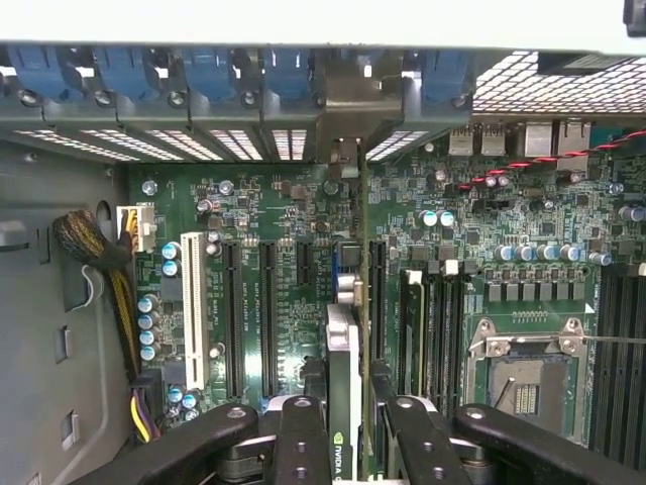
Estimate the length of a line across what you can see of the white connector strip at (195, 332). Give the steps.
True size ≈ 8.5 cm
Endpoints: (192, 232), (198, 388)
Size in pixels = √((198 - 192)² + (388 - 232)²) = 156 px
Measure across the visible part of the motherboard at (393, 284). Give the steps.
True size ≈ 27.6 cm
Endpoints: (136, 273), (598, 294)
Size in pixels = √((598 - 136)² + (294 - 273)²) = 462 px
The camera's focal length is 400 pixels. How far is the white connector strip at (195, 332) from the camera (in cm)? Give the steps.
Distance from the camera = focal length · true size / size in pixels = 400 · 8.5 / 156 = 21.8 cm
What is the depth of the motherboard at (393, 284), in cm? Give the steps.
Distance from the camera = focal length · true size / size in pixels = 400 · 27.6 / 462 = 23.9 cm
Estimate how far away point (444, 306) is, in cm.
23.2
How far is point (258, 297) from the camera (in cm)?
22.8
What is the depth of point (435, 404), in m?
0.239
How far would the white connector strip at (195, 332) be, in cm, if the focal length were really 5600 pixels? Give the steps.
Distance from the camera = focal length · true size / size in pixels = 5600 · 8.5 / 156 = 305.1 cm
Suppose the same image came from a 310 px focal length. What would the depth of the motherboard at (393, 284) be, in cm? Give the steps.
Distance from the camera = focal length · true size / size in pixels = 310 · 27.6 / 462 = 18.5 cm
